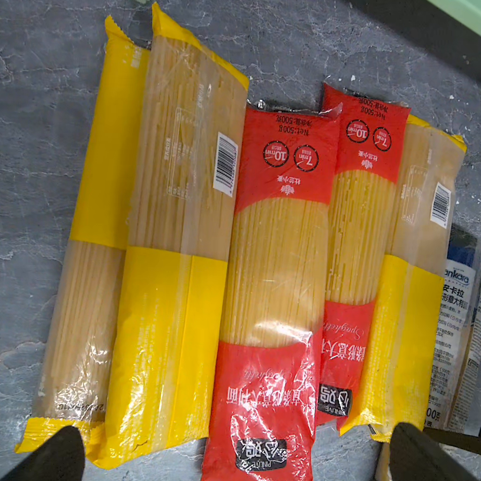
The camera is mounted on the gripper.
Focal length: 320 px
alignment offset from the tool axis to the red spaghetti bag at pixel x=374, y=122 = Right 12.3 cm; up 7.2 cm.
